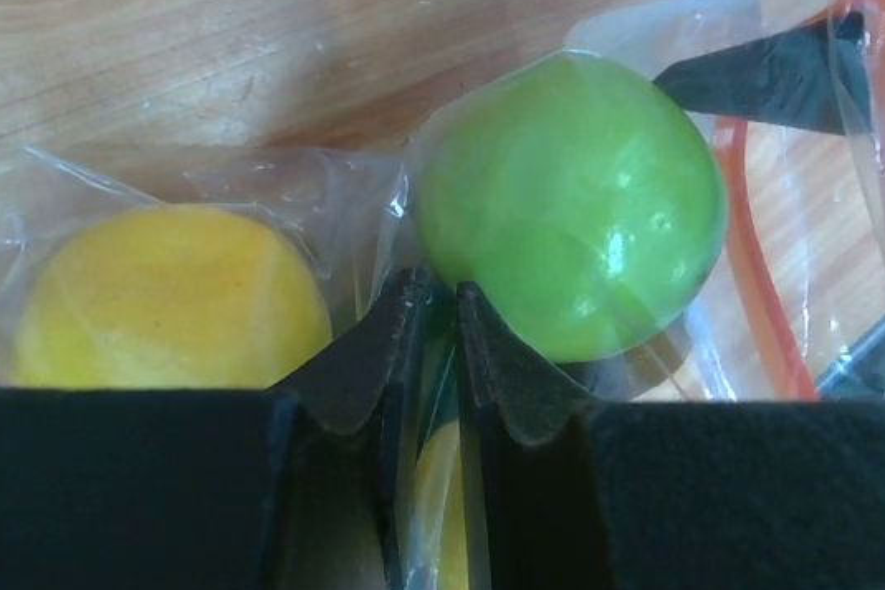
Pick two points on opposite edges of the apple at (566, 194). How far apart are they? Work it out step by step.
Actual size ≈ 7.2 cm
Endpoints: (451, 106), (695, 293)
Apparent size = √((695 - 451)² + (293 - 106)²) = 307 px
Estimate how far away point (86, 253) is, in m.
0.150
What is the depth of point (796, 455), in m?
0.032
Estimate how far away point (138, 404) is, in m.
0.034
